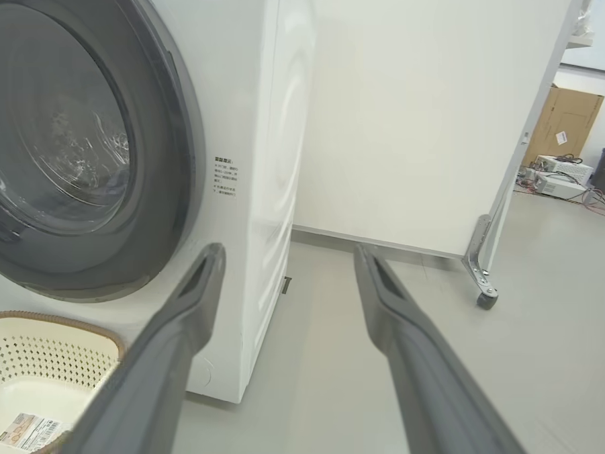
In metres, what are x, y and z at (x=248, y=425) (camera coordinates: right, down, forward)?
(-0.102, 0.374, 0.589)

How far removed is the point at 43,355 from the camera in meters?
0.561

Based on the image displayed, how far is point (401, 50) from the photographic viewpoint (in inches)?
35.88

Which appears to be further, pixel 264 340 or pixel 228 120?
pixel 264 340

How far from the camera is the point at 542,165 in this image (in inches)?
114.04

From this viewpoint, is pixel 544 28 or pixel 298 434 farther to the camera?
pixel 544 28

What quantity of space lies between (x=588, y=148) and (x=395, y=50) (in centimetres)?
337.5

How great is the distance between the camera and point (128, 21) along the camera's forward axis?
320mm

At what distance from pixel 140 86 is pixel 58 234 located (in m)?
0.281

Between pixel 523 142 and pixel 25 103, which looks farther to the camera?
pixel 523 142

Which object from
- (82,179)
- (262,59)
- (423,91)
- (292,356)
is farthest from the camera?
(423,91)

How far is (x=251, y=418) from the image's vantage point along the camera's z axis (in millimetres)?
603

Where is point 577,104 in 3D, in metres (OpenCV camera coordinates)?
(2.340, -1.041, 2.952)

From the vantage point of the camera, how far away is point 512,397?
0.734 meters

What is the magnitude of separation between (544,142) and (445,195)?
8.998ft

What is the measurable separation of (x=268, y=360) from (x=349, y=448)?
0.824ft

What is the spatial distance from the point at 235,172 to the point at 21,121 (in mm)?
337

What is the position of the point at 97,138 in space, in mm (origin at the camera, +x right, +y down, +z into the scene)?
(-286, -125, 443)

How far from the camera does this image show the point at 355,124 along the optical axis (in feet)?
3.306

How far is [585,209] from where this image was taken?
88.56 inches

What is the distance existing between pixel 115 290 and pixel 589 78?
4.079 m

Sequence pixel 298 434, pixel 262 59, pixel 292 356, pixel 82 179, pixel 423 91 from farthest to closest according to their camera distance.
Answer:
pixel 423 91 > pixel 292 356 > pixel 298 434 > pixel 82 179 > pixel 262 59

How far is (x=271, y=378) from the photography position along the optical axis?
695mm
